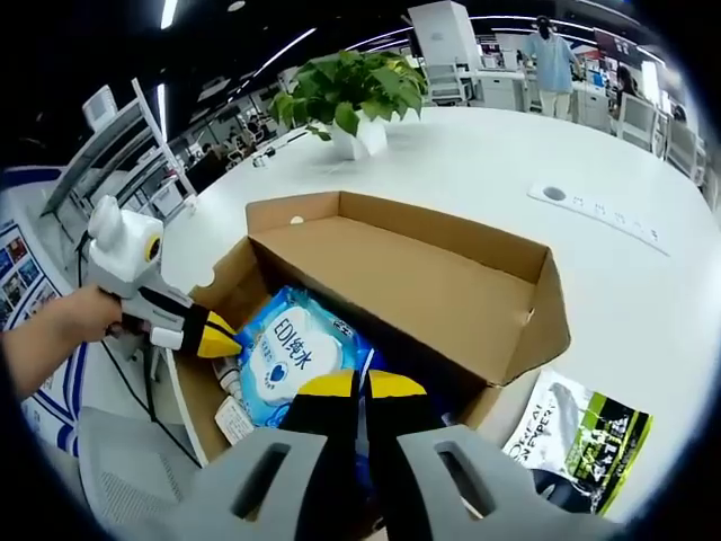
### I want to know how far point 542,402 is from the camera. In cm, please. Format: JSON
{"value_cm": 12.5}

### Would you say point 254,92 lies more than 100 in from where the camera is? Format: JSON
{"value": true}

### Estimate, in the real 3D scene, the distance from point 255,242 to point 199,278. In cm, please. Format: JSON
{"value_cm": 29.9}

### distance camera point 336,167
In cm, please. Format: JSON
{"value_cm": 57.8}

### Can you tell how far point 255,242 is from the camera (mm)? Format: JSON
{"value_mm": 257}

